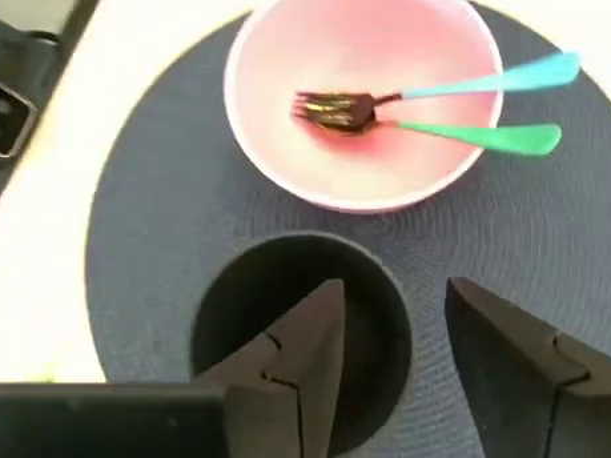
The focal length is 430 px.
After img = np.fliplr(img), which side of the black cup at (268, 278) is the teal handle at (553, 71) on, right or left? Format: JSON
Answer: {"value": "left"}
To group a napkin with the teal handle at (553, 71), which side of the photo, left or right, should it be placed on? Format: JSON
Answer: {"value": "right"}
